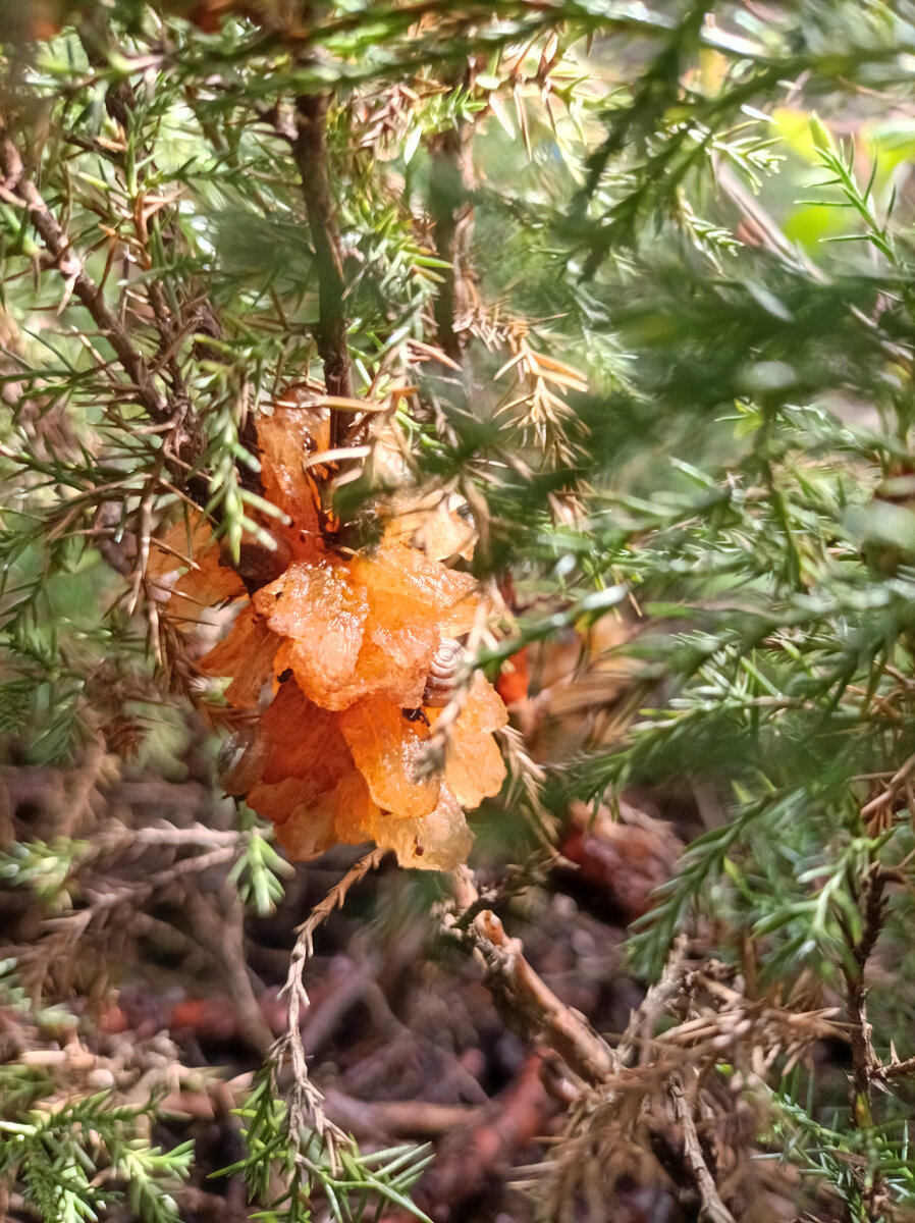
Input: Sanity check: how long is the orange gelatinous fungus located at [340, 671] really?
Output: About 61 millimeters.
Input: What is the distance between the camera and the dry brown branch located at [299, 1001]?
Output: About 175 millimeters.
